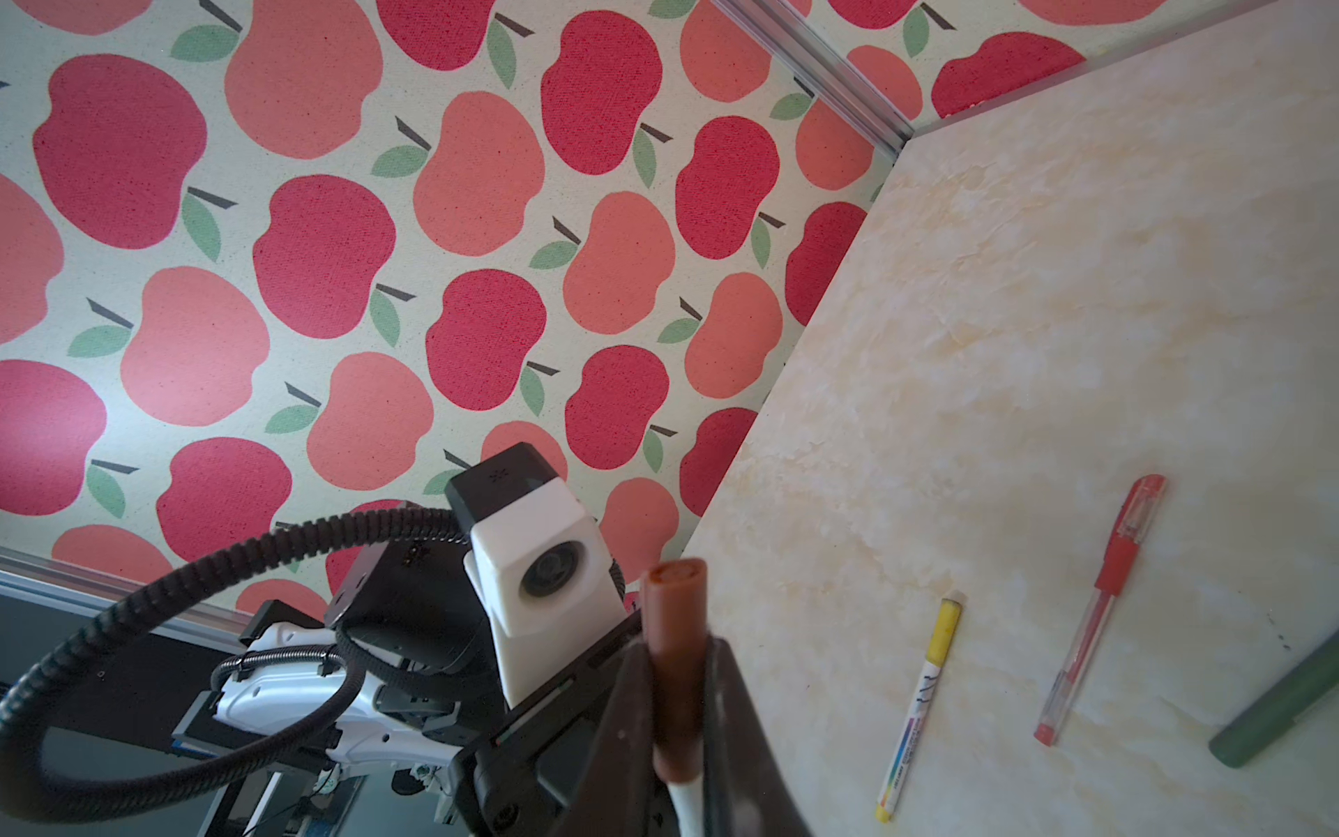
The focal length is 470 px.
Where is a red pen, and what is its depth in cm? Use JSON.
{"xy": [1146, 495], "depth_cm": 26.2}
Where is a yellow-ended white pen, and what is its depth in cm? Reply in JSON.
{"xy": [950, 608], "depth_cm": 32.5}
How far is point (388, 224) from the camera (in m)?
0.581
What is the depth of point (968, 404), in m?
0.391
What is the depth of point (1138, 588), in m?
0.251
